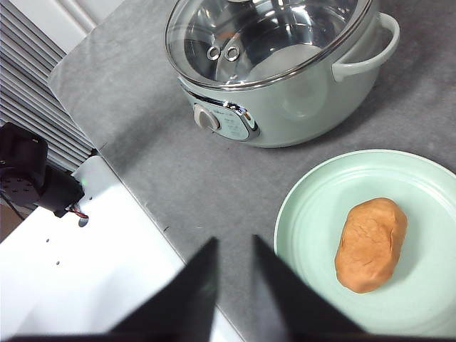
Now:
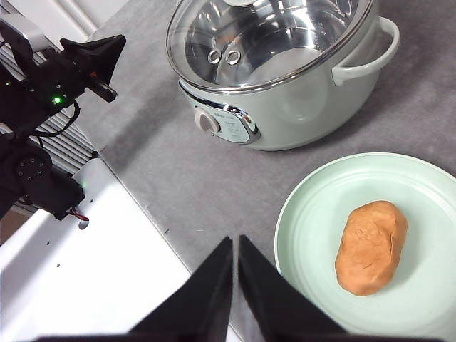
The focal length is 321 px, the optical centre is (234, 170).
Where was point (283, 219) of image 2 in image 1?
[282, 216]
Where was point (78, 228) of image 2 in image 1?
[77, 225]
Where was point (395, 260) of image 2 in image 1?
[394, 257]
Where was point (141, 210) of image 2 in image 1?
[140, 208]
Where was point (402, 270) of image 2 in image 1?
[402, 267]
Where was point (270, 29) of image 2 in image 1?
[270, 25]
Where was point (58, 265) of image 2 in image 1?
[57, 263]
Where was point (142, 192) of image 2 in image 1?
[141, 189]
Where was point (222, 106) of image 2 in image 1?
[222, 103]
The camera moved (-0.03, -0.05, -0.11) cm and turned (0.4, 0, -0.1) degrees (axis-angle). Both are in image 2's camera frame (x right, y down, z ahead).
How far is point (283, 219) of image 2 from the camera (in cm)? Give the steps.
In image 1: (282, 216)
Lens distortion: small
Corrected for the turn = (282, 216) rotated by (-0.4, 0, 0.1) degrees = (282, 218)
Disparity in x = 282 - 283 = -1 px, too small to triangulate
Depth ~ 36.2 cm
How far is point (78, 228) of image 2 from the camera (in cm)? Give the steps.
In image 1: (77, 225)
Lens distortion: small
Corrected for the turn = (77, 225) rotated by (-0.4, 0, 0.1) degrees = (77, 227)
Disparity in x = 77 - 78 = -1 px, too small to triangulate
Depth ~ 50.5 cm
